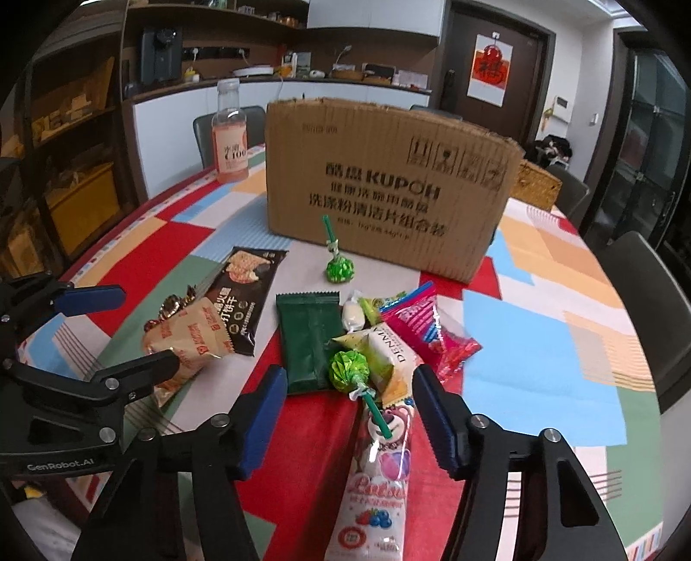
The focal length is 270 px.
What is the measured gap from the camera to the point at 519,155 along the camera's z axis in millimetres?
161

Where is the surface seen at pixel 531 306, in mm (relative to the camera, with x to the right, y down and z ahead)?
(210, 10, 256)

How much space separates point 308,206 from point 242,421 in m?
0.225

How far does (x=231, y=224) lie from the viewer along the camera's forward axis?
1.029 ft

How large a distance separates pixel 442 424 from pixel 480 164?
196 mm

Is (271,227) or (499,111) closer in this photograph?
(271,227)

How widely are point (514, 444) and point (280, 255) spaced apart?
0.794 ft

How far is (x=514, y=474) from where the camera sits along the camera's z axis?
0.129 m

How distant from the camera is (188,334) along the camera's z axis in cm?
14.7

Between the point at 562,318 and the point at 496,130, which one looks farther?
the point at 496,130

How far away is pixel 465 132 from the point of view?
0.164 metres

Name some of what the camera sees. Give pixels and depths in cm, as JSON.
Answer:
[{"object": "wicker basket", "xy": [535, 185], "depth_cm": 49.2}, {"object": "white Dinma packet", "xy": [384, 354], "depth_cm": 16.2}, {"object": "green lollipop", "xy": [348, 371], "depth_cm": 15.1}, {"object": "pink packet", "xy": [427, 327], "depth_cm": 18.5}, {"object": "pink Lotso pack", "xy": [380, 474], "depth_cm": 12.3}]

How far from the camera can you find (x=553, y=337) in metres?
0.225

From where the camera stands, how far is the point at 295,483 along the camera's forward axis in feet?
0.415

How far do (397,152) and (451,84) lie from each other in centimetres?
243.2

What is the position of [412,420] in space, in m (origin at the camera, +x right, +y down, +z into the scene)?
(0.040, 0.077, 0.152)

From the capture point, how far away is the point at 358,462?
0.420 feet

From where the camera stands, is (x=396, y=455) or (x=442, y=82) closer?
(x=396, y=455)
